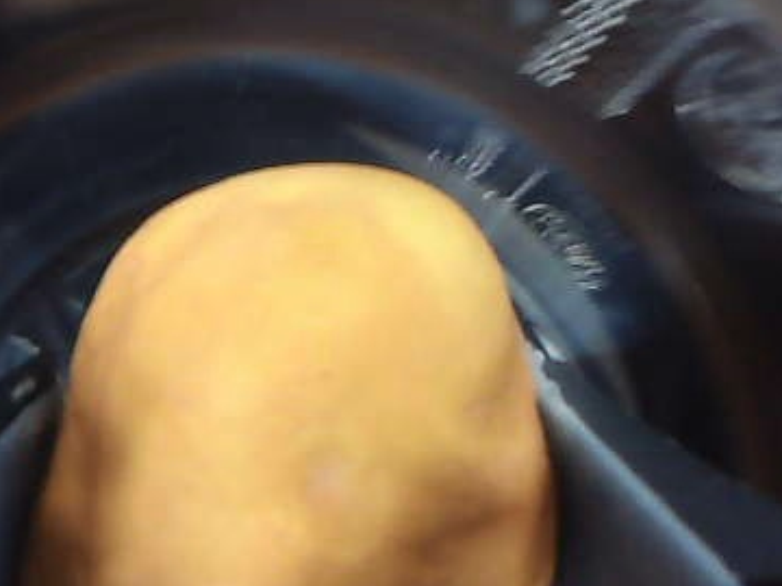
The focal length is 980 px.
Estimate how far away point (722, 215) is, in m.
0.153
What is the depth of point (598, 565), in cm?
10.6
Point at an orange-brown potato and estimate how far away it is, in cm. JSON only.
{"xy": [303, 430], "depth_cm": 9.4}
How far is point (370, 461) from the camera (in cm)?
9.5
